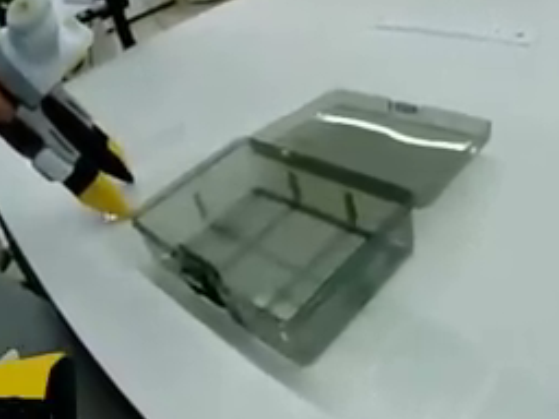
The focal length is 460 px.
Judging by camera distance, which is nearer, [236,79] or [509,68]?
[509,68]

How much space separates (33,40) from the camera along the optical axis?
0.29 m

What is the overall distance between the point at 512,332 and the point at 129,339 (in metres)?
0.23

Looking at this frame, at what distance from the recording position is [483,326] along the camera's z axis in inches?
9.16

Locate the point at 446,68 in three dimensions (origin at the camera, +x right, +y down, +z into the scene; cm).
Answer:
(19.0, -16.1, 48.8)

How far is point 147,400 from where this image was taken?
0.820 ft

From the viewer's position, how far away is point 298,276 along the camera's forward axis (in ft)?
0.98

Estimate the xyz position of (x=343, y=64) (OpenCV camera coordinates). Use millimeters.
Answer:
(79, -182, 557)

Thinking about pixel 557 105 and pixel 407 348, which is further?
pixel 557 105

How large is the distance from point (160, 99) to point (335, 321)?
46.2cm

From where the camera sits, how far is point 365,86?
0.49 m

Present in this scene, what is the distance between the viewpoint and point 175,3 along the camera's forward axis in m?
4.75

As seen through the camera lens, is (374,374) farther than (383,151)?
No

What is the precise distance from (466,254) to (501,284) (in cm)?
3.4

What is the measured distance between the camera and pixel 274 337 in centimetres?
24.0

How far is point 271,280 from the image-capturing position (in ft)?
0.99

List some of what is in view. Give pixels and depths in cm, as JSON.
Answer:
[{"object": "box", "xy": [284, 241], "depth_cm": 32.8}]

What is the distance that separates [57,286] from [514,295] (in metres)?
0.34
